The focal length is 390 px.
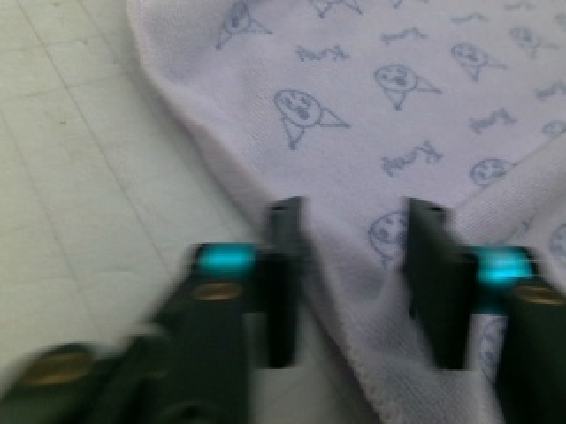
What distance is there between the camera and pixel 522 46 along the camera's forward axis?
0.189 meters

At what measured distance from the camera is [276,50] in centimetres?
14.8

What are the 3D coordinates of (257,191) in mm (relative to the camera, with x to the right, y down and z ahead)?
(-7, -5, 104)

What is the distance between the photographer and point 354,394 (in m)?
0.086

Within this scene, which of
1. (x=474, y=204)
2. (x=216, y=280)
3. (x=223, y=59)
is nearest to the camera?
(x=216, y=280)

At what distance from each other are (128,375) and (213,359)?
1.1 cm

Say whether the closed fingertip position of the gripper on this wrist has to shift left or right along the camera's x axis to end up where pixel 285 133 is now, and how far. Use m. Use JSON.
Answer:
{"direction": "left", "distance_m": 0.019}

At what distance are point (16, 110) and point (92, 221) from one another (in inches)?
1.94

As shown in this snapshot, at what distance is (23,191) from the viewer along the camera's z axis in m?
0.113

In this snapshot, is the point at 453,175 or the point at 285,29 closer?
the point at 453,175

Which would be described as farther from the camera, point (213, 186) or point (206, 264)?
point (213, 186)

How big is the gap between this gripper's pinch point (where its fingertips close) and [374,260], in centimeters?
1.7

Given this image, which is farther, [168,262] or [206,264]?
[168,262]

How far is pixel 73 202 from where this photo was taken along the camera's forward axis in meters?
0.113

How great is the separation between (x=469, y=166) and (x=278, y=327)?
0.096 meters

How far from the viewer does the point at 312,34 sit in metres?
0.160

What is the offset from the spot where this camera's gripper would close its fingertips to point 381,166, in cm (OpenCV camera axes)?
(1.2, -2.2, 0.9)

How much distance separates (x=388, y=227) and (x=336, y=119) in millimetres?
48

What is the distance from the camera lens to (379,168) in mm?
120

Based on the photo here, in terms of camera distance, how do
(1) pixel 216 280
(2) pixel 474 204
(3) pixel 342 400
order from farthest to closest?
(2) pixel 474 204, (3) pixel 342 400, (1) pixel 216 280

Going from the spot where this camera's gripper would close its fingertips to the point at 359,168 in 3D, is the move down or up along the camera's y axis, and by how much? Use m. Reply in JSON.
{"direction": "up", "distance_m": 0.021}

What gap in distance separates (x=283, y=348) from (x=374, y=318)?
0.086 feet

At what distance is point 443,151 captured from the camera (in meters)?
0.134

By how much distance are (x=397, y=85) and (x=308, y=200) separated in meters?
0.082

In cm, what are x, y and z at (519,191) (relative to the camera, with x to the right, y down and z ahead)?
(7.6, -0.7, 11.7)

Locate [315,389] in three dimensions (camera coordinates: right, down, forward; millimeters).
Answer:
(8, 44, 95)

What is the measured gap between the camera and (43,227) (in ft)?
0.353
